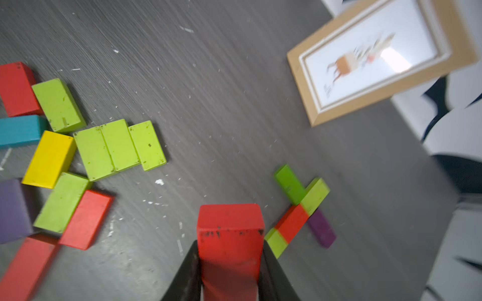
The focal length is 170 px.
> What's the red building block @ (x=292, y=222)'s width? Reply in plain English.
It measures about 0.032 metres.
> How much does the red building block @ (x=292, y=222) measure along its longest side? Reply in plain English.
My estimate is 0.053 metres.
